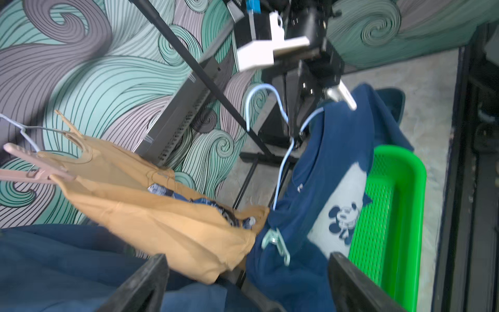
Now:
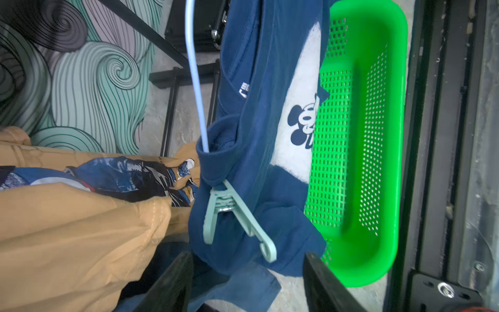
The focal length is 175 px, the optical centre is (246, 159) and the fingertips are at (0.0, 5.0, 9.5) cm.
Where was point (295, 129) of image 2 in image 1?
[333, 222]
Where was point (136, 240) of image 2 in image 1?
[238, 247]
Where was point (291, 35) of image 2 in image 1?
[336, 166]
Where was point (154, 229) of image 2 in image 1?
[247, 245]
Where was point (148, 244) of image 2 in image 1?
[242, 252]
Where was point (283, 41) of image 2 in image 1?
[329, 169]
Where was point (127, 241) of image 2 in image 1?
[235, 245]
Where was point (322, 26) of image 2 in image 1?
[363, 162]
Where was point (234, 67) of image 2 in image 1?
[299, 175]
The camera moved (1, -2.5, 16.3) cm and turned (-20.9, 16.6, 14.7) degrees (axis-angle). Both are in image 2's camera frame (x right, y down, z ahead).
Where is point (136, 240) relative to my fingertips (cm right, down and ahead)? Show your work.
Same point in image 1: (238, 247)
Lens distortion: small
With the camera's turn undone = (238, 247) rotated by (20.9, -16.6, -14.7) degrees = (203, 184)
Parallax in x = 203 - 136 = 67 px
Pixels from centre = 203 - 246 = -43 px
Depth = (focal length * move right - pixels from centre * move ahead) / parallax = (175 * 1 - (-43) * 16.3) / 67 = (175 - (-700.9)) / 67 = 875.9 / 67 = 13.1 cm
Right of the camera: about -8.2 cm
Down from the camera: about 5.7 cm
From the fingertips = (right, down, depth) - fingertips = (-8.2, 5.7, 13.1) - (0.0, 5.0, 9.5) = (-8.2, 0.7, 3.6) cm
If I closed now, would that point be between the fingertips? no
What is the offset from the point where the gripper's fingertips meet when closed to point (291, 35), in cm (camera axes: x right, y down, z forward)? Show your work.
Same point in image 1: (336, 166)
Lens distortion: small, but non-square pixels can throw off triangulation
Estimated depth: about 17.0 cm
Right of the camera: about 4.4 cm
Down from the camera: about -11.3 cm
From the fingertips = (right, down, depth) - fingertips = (4.4, -11.3, 17.0) - (0.0, 5.0, 9.5) = (4.4, -16.3, 7.5) cm
If I closed now, would that point be between the fingertips? no
